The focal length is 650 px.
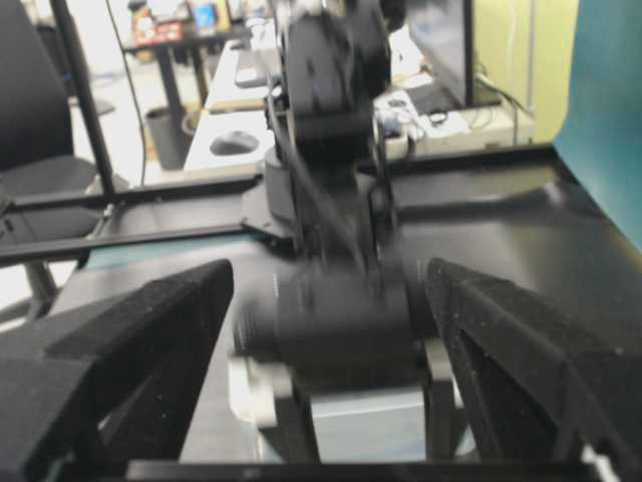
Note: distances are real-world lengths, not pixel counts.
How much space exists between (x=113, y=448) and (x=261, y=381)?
0.179 m

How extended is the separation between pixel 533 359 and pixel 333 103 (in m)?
0.293

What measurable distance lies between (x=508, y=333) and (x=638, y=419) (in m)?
0.026

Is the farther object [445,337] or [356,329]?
[356,329]

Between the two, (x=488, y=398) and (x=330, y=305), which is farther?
(x=330, y=305)

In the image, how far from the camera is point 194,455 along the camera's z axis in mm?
515

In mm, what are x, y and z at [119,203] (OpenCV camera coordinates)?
(-275, -65, 908)

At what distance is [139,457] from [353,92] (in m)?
0.291

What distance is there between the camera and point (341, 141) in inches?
14.74

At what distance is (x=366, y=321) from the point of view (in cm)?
26.9

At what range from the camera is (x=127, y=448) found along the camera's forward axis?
0.384ft

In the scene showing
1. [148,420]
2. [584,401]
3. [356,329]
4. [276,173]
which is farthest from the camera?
[276,173]

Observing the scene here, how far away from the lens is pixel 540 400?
0.091 metres

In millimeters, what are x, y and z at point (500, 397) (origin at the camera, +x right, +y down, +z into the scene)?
(35, 28, 123)

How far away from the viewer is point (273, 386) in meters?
0.289

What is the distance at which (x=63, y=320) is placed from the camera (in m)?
0.102

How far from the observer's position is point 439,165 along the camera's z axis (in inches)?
35.18

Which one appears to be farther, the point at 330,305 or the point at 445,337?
the point at 330,305

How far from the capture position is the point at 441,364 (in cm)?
27.5

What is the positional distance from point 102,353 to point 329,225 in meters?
0.250

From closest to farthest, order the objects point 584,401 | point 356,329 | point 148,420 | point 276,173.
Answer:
1. point 584,401
2. point 148,420
3. point 356,329
4. point 276,173

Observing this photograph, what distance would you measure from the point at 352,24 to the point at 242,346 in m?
0.216

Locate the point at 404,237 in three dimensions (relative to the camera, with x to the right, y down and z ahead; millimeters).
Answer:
(100, -15, 744)
